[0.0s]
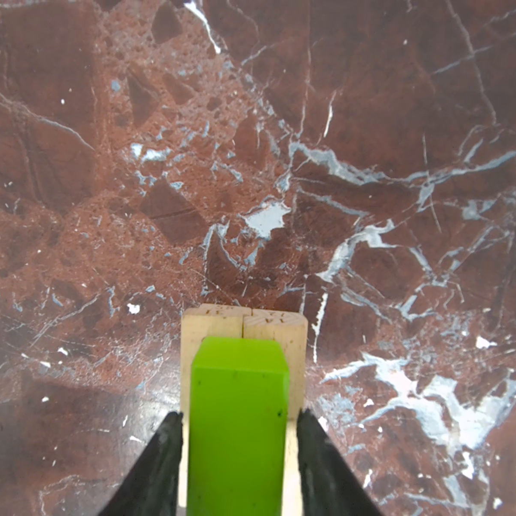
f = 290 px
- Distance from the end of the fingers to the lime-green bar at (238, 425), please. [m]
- about 0.009 m
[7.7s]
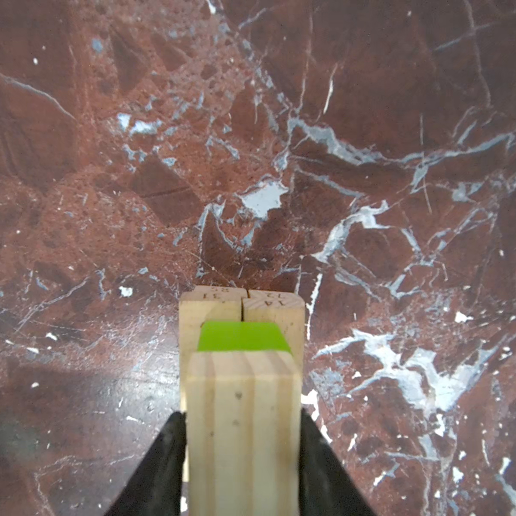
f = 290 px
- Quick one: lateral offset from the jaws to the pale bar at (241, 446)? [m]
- right 0.002 m
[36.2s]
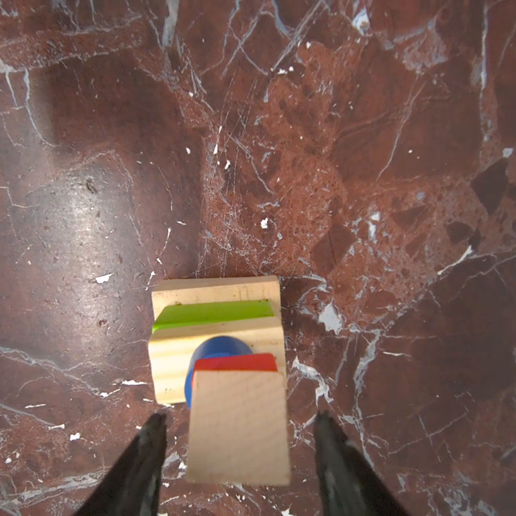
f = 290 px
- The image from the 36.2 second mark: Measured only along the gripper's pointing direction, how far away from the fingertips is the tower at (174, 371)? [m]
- about 0.033 m
